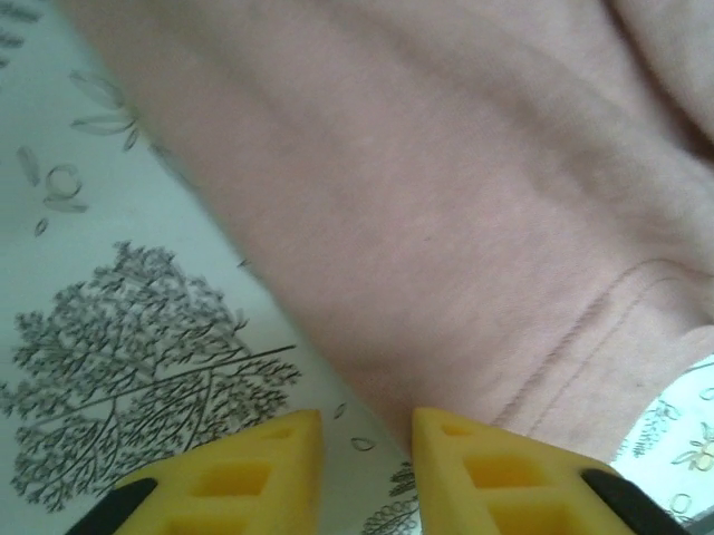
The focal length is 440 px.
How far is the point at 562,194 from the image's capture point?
98 mm

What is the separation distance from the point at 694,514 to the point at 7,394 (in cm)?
16.7

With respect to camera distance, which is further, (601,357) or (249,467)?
(601,357)

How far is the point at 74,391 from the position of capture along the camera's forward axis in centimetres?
8.7

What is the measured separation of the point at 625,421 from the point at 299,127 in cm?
10.4

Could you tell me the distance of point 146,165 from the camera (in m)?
0.086

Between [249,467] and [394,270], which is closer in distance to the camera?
[249,467]

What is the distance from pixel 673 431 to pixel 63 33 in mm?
166

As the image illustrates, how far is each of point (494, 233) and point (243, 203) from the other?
0.177 feet

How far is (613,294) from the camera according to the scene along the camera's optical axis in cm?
10.1

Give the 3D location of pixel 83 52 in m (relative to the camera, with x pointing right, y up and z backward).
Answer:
(-0.053, 0.041, -0.082)

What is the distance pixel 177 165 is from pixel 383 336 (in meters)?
0.055

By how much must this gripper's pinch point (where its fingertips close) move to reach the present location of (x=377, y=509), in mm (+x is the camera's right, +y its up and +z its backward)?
(2, -22, -6)

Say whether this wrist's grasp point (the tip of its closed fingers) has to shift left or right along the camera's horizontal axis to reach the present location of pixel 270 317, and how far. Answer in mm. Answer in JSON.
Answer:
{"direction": "left", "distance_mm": 21}

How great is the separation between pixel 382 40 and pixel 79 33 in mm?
58

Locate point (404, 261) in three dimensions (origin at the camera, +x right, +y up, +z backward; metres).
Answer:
(0.009, 0.001, -0.093)

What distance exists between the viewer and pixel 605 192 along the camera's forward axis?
0.098 meters

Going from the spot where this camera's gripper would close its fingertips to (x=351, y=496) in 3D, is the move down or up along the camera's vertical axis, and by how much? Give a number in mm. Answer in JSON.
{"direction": "down", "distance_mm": 18}

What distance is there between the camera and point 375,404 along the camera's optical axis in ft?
0.314

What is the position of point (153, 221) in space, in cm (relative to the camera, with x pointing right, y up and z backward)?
(-4.2, 0.9, -8.7)

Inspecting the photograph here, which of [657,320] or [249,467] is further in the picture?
[657,320]

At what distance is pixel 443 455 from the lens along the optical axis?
0.070 metres

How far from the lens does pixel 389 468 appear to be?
100 mm

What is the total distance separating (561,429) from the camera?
3.95 inches

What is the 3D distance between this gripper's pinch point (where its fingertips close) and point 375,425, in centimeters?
0.6
